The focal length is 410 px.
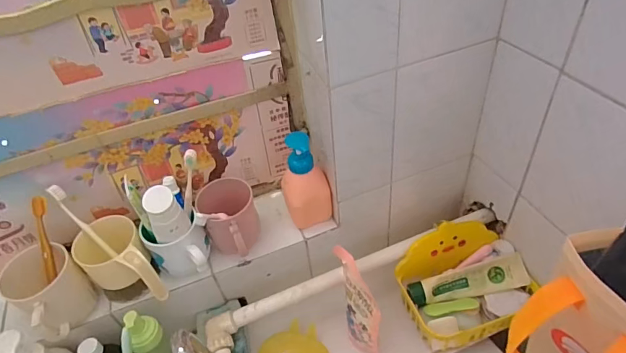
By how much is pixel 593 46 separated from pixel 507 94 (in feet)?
0.444

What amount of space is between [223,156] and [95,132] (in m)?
0.184

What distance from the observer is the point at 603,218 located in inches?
18.63

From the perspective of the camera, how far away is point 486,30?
511 millimetres

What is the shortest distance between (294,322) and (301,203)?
0.193 m

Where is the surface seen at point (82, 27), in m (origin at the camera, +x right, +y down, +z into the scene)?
(-0.264, -0.170, 0.464)

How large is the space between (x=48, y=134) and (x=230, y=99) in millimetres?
238

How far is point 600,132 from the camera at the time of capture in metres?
0.437

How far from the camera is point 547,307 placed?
0.360m

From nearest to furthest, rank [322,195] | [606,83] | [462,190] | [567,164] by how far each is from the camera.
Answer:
[606,83] < [567,164] < [322,195] < [462,190]

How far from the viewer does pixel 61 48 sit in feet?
1.539

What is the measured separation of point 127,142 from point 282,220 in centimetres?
26.0

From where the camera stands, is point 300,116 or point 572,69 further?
point 300,116

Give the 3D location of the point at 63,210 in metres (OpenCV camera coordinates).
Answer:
(-0.339, 0.047, 0.553)

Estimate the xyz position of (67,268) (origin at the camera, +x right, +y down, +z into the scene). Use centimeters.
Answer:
(-32.3, 12.0, 53.4)

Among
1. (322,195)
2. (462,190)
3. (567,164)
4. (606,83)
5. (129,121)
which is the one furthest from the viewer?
(462,190)

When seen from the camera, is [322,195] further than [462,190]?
No

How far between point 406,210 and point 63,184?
1.722ft

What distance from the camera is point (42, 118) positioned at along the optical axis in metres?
0.508

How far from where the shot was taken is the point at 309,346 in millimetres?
625

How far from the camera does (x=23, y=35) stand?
448 millimetres

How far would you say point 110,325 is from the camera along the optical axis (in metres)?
0.580

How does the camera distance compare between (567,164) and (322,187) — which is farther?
(322,187)
